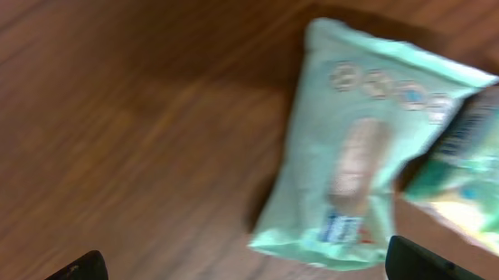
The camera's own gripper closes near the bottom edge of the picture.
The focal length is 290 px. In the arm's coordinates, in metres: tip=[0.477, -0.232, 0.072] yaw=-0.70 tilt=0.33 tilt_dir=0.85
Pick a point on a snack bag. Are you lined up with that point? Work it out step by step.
Snack bag: at (381, 93)
Spot straight below the gripper: (237, 207)
Gap right in the picture ≈ 0.068 m
Gap up in the picture ≈ 0.062 m
Picture right, in the arm's axes = (cos(yaw), sin(yaw)) = (cos(-0.70), sin(-0.70)) = (0.765, -0.644)
Picture up, in the arm's axes = (-sin(yaw), cos(yaw)) = (0.644, 0.765)
Move = gap right * picture right + gap up * picture up = 0.068 * (0.765, -0.644) + 0.062 * (0.644, 0.765) = (0.092, 0.004) m
Target = tip + move = (0.477, -0.232) + (0.092, 0.004) = (0.569, -0.228) m
Length of the move = sqrt(0.092^2 + 0.004^2) = 0.092 m
Lined up (within 0.02 m)? 0.092 >= 0.02, so no
